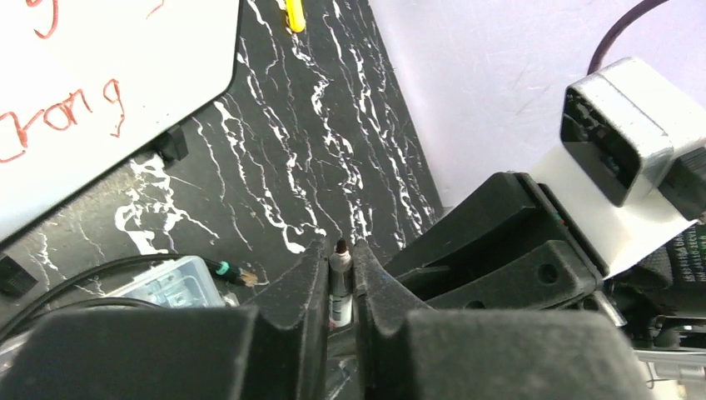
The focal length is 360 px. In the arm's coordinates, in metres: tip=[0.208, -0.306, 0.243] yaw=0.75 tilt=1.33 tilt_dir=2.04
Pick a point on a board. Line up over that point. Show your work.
Board: at (116, 64)
Going straight down, the gripper lands at: (154, 280)
Error right in the image ~ -0.067 m
Error up in the image ~ 0.124 m
Image right, in the arm's axes = (cos(yaw), sin(yaw)) = (cos(0.75), sin(0.75)) = (0.732, 0.682)
Image up, in the arm's axes = (-sin(yaw), cos(yaw)) = (-0.682, 0.732)
Move = error right * image right + error up * image up = -0.067 * (0.732, 0.682) + 0.124 * (-0.682, 0.732) = (-0.134, 0.045) m
Target = tip + move = (0.208, -0.306) + (-0.134, 0.045) = (0.074, -0.261) m
Distance to move = sqrt((-0.134)**2 + 0.045**2) = 0.141 m
Already lined up (within 0.02 m)? 0.141 >= 0.02, so no
